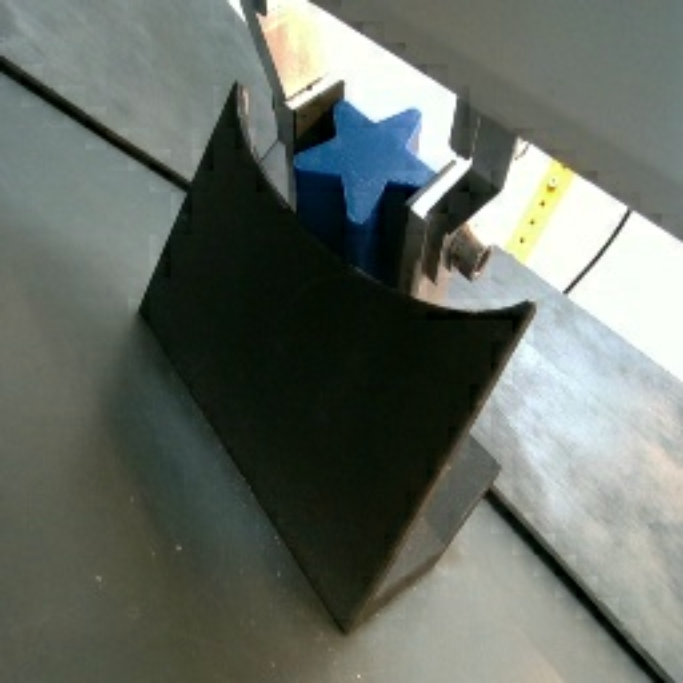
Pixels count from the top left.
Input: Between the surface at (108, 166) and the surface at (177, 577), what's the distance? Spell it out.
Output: twenty-nine centimetres
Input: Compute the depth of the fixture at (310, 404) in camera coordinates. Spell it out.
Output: twelve centimetres
